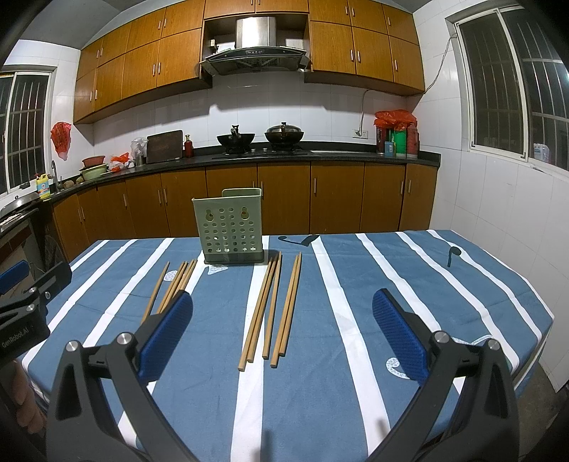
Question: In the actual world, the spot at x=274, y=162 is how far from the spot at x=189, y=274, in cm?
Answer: About 122.2 cm

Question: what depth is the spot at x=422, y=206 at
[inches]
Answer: About 64.6 in

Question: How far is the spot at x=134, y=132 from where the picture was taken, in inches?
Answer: About 69.8 in

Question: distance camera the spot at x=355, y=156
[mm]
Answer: About 1533 mm

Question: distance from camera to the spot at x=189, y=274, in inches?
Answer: About 15.8 in

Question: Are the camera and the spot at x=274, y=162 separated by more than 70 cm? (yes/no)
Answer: Yes

